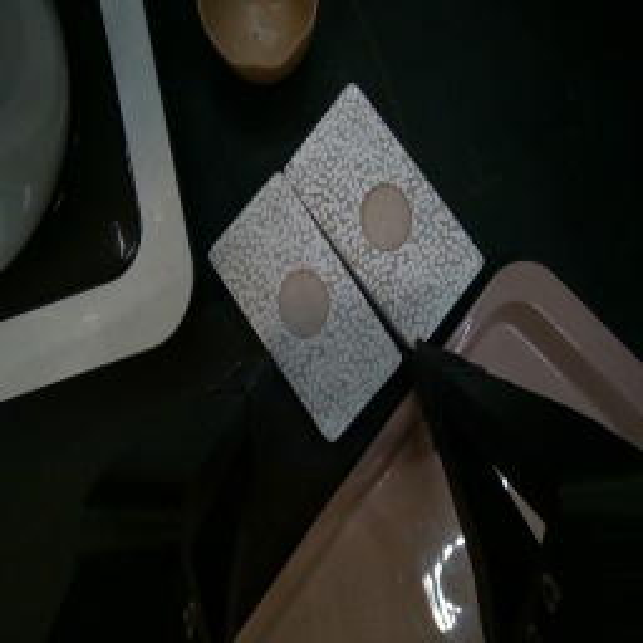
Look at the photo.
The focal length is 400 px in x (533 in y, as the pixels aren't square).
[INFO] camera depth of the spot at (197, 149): 18.4 centimetres
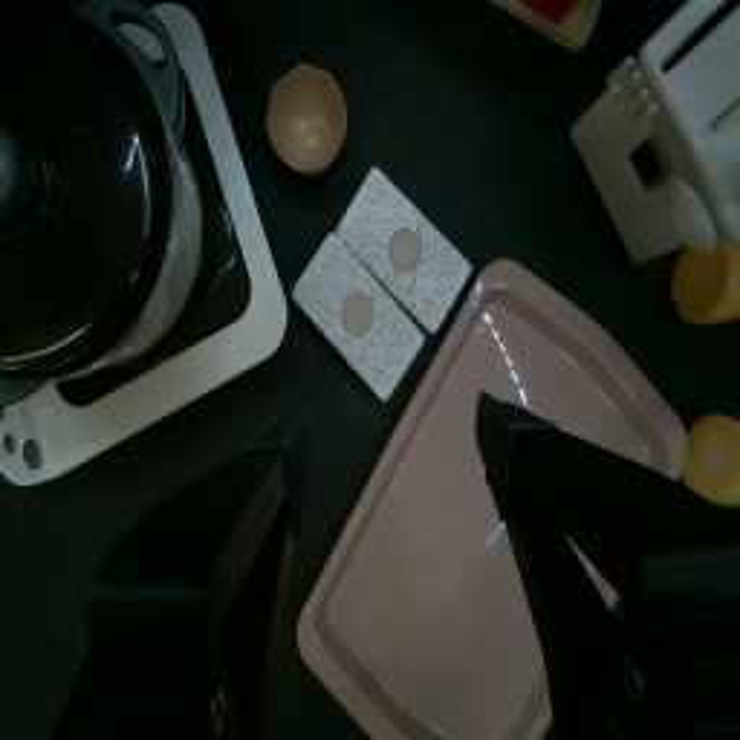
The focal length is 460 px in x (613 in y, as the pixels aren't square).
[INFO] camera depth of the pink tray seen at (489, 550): 29.1 centimetres
